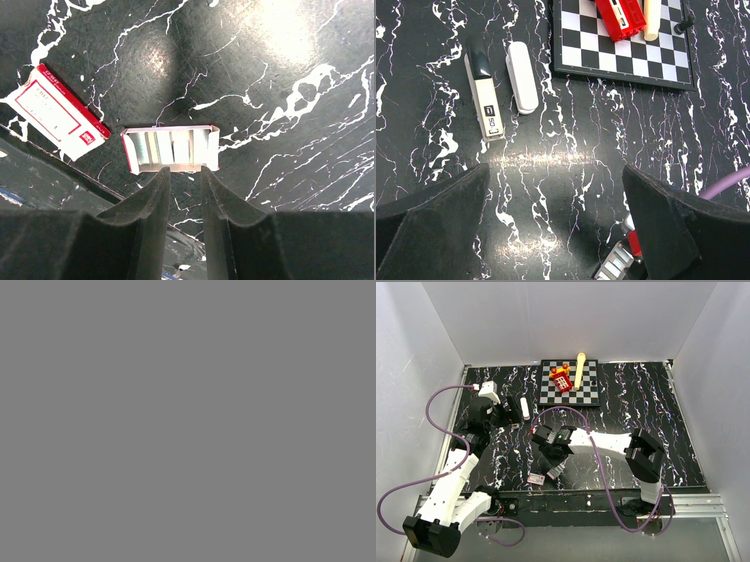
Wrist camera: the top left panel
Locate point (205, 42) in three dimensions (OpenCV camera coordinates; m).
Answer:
(0.012, -0.065, 0.149)

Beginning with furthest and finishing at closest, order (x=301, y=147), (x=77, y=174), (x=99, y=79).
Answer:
(x=77, y=174), (x=301, y=147), (x=99, y=79)

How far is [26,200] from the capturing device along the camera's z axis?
0.782ft

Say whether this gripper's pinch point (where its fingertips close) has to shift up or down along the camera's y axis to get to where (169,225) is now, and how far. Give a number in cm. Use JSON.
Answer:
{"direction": "down", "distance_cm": 7.1}

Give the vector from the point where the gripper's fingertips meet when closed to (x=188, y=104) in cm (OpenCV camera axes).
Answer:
(0.3, -4.8, 2.3)

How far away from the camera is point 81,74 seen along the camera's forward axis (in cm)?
16.3

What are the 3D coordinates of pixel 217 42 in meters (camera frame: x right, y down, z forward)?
(0.019, -0.065, 0.149)

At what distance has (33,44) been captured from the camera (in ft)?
0.505

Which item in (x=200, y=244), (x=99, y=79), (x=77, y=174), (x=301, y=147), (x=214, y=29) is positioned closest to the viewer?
(x=214, y=29)

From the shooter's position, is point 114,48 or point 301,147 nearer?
point 114,48

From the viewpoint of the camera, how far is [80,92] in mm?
170

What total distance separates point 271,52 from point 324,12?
36mm

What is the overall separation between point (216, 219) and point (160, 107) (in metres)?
0.116

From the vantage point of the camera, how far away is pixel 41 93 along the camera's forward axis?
16.0cm

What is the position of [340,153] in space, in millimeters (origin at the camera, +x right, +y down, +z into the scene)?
(128, 10, 189)

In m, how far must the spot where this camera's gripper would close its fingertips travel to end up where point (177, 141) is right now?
0.044

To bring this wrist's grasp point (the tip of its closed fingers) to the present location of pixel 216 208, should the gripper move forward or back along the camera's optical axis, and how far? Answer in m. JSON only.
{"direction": "back", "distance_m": 0.068}

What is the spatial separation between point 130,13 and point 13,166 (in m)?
0.182

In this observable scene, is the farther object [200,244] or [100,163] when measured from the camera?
[200,244]

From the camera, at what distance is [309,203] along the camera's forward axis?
22.0 centimetres

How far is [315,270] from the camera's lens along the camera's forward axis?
2.9cm

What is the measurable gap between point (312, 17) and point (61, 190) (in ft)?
0.843

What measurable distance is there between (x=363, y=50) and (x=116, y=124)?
0.182 m

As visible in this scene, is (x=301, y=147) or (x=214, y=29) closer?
(x=214, y=29)

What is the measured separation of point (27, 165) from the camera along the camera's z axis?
0.215m

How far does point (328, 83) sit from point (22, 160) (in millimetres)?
266

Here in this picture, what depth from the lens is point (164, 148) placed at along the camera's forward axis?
0.624ft
